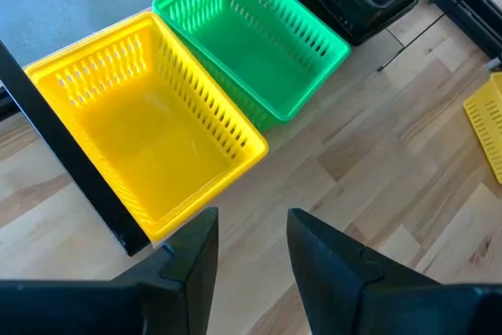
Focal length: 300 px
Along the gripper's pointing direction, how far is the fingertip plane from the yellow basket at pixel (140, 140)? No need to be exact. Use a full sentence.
The yellow basket at pixel (140, 140) lies ahead of the gripper tips, along the gripper axis, by 17 cm.
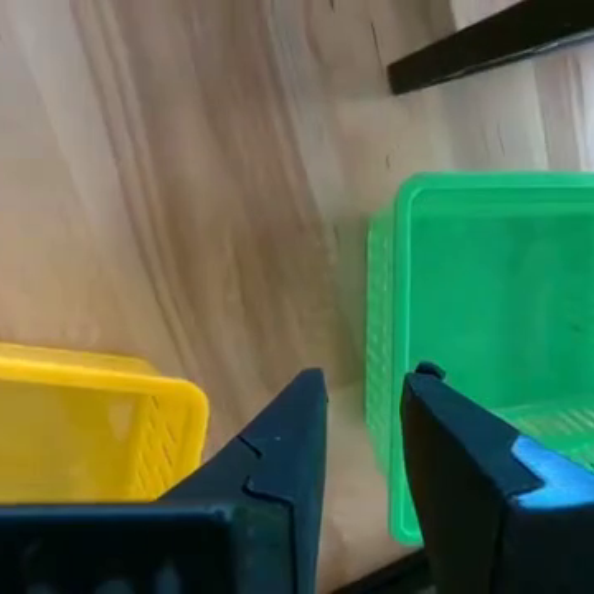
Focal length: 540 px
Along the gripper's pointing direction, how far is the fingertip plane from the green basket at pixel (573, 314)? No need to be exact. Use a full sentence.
The green basket at pixel (573, 314) lies ahead of the gripper tips, along the gripper axis, by 13 cm.
